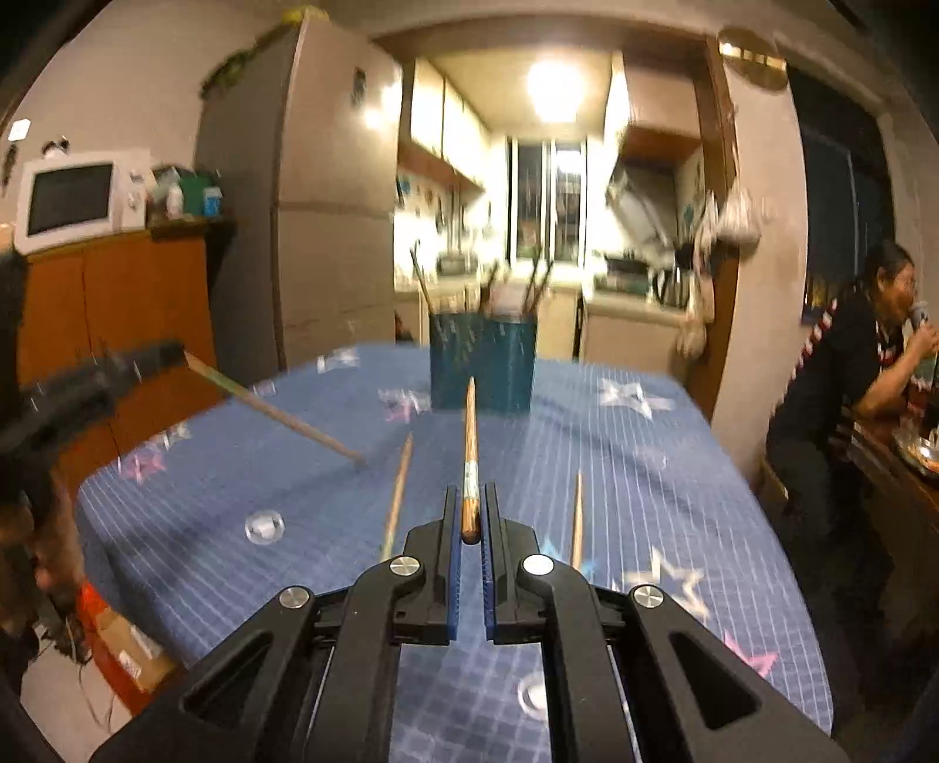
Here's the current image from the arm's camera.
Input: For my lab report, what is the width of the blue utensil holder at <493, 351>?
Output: roughly 5.6 inches
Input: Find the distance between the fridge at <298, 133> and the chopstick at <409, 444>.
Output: The distance is about 36.1 inches.
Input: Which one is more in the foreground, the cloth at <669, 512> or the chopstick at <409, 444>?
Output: Looks like the cloth.
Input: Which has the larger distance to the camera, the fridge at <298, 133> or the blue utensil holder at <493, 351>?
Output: Probably the fridge.
